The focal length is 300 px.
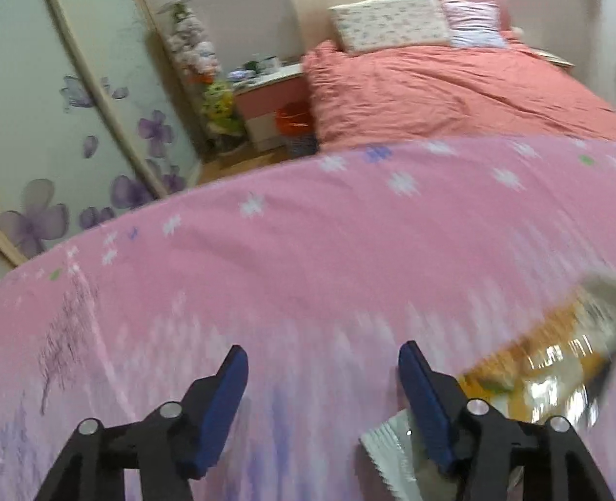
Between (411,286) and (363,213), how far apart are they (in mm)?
60

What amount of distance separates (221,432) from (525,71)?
176.9 centimetres

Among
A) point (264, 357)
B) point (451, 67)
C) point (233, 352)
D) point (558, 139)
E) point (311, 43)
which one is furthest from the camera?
point (311, 43)

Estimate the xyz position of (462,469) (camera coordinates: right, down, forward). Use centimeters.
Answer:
(4.0, 5.6, 5.5)

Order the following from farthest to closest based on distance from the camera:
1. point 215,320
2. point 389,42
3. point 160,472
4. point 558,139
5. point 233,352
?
point 389,42
point 558,139
point 215,320
point 233,352
point 160,472

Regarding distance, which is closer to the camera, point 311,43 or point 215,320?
point 215,320

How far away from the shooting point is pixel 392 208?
181 millimetres

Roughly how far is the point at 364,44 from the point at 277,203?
65.64 inches

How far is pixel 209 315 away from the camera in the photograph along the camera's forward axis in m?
0.16

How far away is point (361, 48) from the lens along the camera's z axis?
139.7 cm

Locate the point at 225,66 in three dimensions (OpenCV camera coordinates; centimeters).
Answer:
(-56.0, -123.9, 169.3)

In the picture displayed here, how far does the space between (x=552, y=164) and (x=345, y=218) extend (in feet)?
0.60

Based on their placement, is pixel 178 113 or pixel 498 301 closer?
pixel 498 301

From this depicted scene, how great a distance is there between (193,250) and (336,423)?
0.494ft

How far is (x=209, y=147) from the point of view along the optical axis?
80.43 inches

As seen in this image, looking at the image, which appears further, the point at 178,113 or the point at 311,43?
the point at 178,113

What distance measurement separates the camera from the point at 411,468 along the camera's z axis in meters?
0.08

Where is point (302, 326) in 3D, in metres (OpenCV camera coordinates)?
(-0.003, 0.037, 0.142)

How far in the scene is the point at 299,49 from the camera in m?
1.66

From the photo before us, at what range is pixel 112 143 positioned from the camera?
1114 mm

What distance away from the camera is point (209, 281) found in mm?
179

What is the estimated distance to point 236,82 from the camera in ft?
5.23

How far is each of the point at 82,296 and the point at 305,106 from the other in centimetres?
163.7
